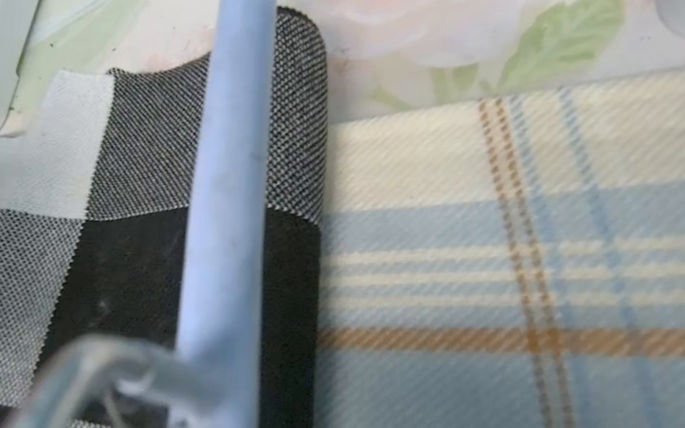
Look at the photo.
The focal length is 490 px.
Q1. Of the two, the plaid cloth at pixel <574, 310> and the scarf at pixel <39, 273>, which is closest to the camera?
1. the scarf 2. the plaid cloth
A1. 2.

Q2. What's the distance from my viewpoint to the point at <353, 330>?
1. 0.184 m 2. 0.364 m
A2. 1.

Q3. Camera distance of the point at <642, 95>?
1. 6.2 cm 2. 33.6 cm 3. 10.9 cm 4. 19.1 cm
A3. 4.

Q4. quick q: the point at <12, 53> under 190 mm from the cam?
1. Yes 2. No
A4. 2.

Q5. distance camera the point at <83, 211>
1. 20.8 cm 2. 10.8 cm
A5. 1.

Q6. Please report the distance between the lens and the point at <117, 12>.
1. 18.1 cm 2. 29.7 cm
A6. 2.

